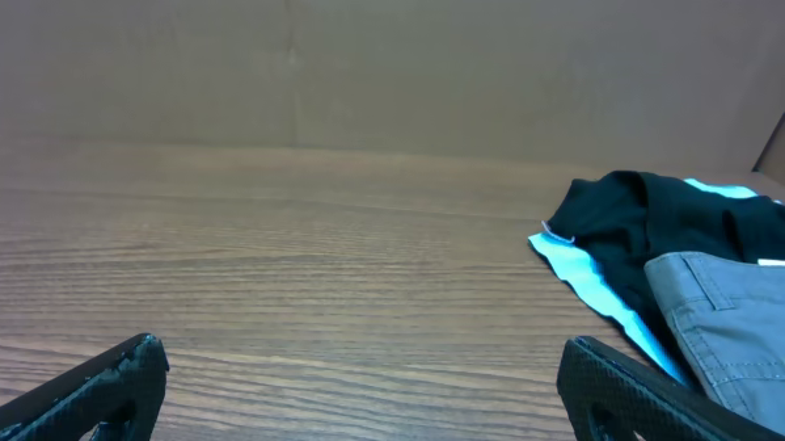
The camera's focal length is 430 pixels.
Operator: Which vertical edge of the picture, right or left, is furthest from the black garment seen at <637, 215>? Answer in JSON.
Robot: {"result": "left"}
Operator: Which way should the light-blue garment seen at <573, 264> slide to reach the farther side edge of the photo, right or left? Answer in JSON.
Robot: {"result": "left"}
Operator: Which direction, left or right, would you tug the light-blue garment seen at <573, 264> to get it nearer the middle of the image? Answer in JSON.
Robot: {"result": "left"}
